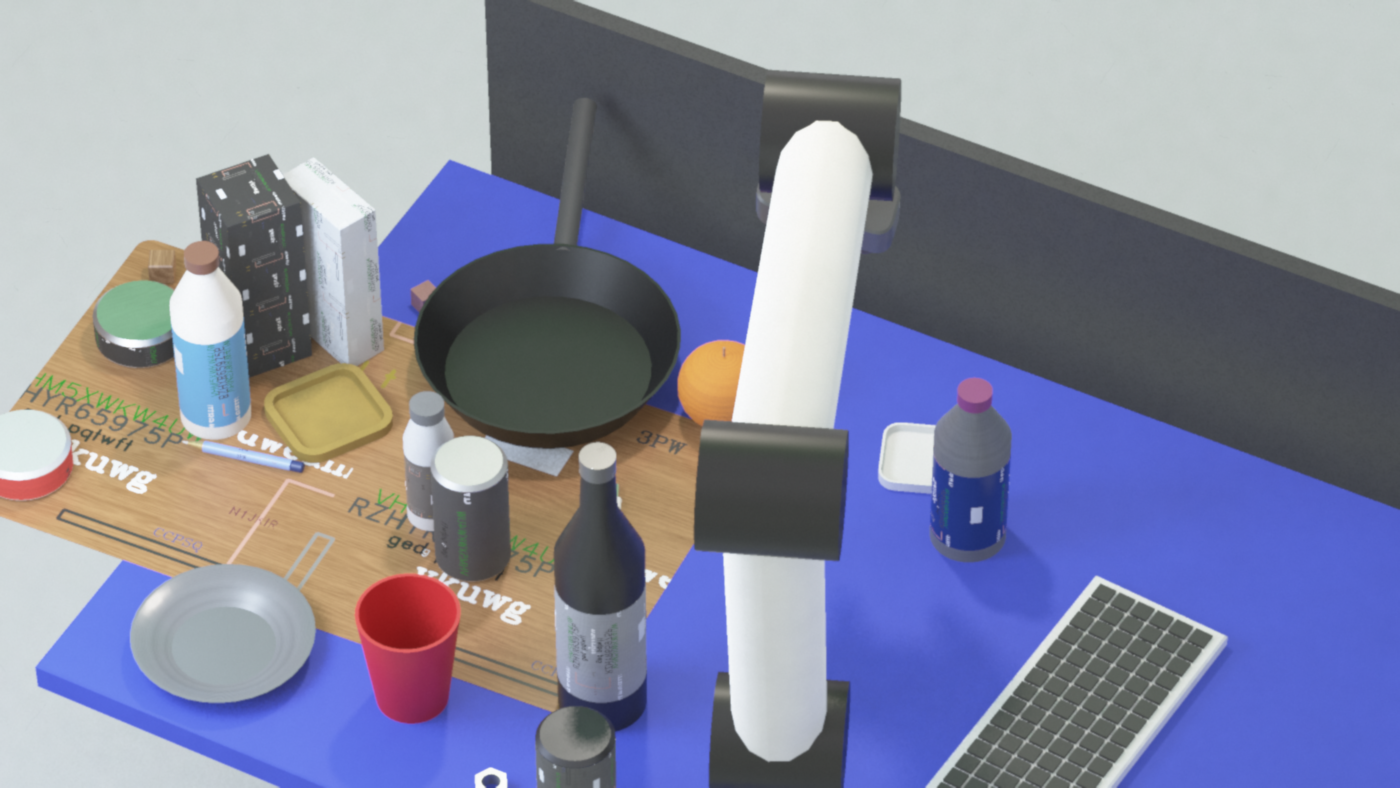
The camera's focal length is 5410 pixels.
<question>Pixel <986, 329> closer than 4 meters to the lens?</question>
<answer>no</answer>
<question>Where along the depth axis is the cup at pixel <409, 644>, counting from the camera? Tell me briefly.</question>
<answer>The z-distance from the camera to the cup at pixel <409, 644> is 4.61 meters.</answer>
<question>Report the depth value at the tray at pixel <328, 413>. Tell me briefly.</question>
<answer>Seen from the camera, the tray at pixel <328, 413> lies at a depth of 4.84 meters.</answer>
